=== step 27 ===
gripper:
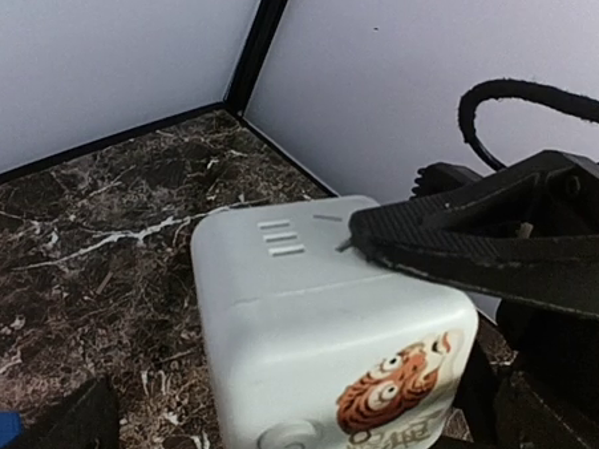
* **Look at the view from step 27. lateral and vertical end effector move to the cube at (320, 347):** 0 in right and 1 in up
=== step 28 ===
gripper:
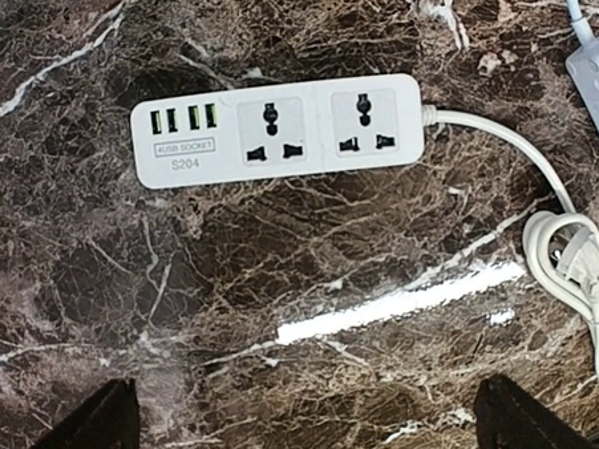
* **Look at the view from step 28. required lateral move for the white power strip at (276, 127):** left
